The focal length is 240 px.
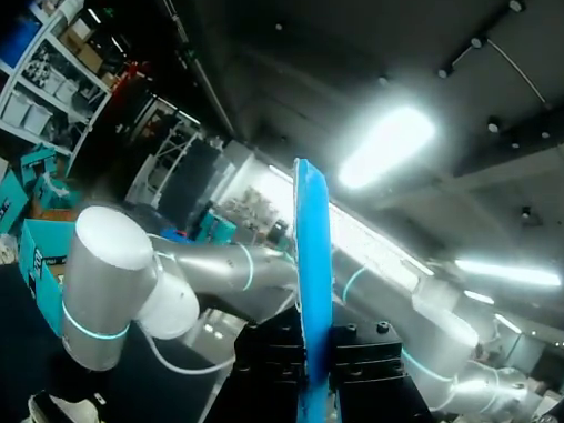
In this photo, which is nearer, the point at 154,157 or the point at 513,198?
the point at 513,198

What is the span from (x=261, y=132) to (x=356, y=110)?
10.975ft

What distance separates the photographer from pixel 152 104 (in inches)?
169.66

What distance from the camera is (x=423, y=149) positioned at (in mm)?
2698

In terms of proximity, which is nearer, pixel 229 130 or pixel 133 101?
pixel 133 101

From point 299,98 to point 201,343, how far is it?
3.652 meters

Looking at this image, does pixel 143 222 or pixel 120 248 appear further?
pixel 143 222

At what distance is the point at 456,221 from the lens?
346.3 cm

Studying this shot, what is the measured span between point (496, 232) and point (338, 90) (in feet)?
11.665

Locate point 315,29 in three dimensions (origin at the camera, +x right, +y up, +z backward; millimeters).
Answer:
(296, 2127, -2109)

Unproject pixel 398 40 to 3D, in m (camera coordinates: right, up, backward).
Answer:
(1.029, 1.679, -1.607)

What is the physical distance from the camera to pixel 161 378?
1.526 feet

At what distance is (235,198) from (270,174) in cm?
110.9

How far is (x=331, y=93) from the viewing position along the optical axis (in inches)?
118.55

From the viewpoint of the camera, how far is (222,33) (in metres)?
2.893

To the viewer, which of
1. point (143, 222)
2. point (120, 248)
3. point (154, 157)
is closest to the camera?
point (120, 248)

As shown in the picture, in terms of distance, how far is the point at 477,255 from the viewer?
375.5 centimetres

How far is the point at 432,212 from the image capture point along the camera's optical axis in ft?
12.610

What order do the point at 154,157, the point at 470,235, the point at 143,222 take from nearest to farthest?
the point at 143,222 < the point at 470,235 < the point at 154,157

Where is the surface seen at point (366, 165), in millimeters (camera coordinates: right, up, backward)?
(1111, 613, -2926)

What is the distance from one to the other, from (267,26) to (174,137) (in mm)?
3207

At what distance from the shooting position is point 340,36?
6.588ft

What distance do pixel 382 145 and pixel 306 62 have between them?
1.585m
